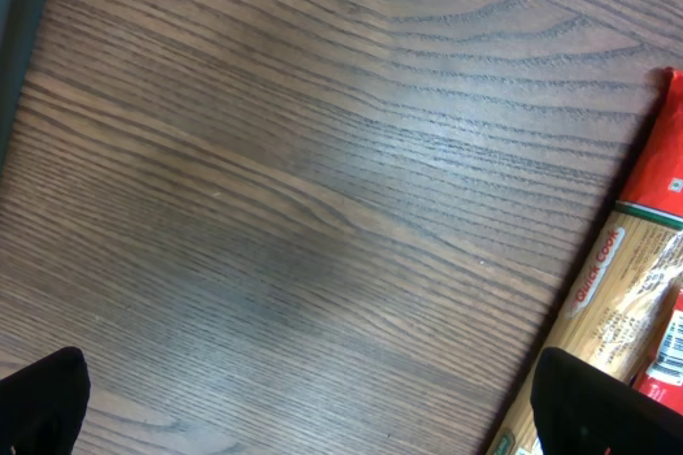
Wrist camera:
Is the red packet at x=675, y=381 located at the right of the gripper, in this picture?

yes

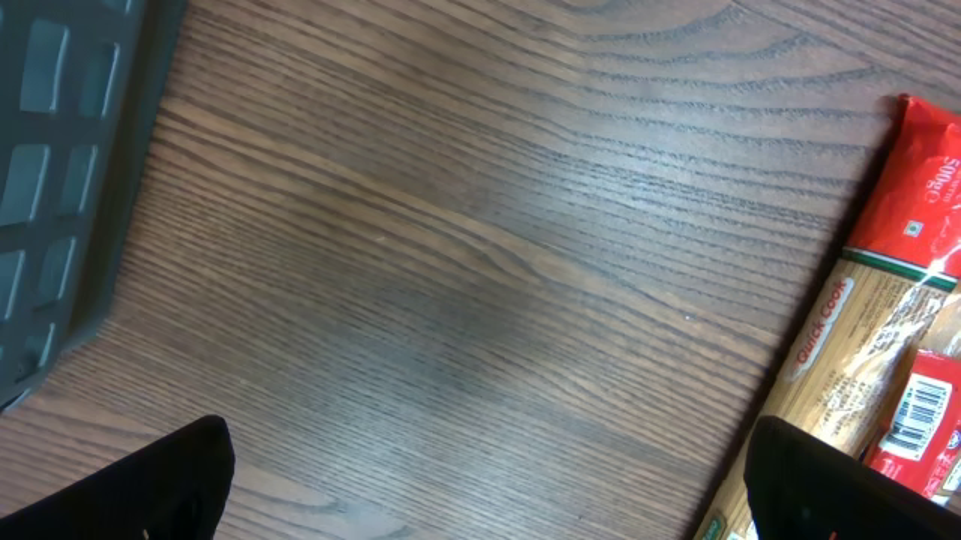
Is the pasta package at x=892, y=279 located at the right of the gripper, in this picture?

yes

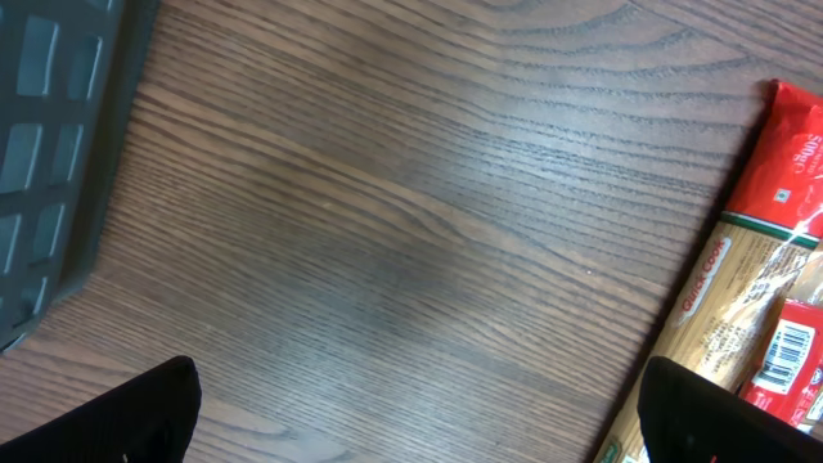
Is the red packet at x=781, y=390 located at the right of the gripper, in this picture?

yes

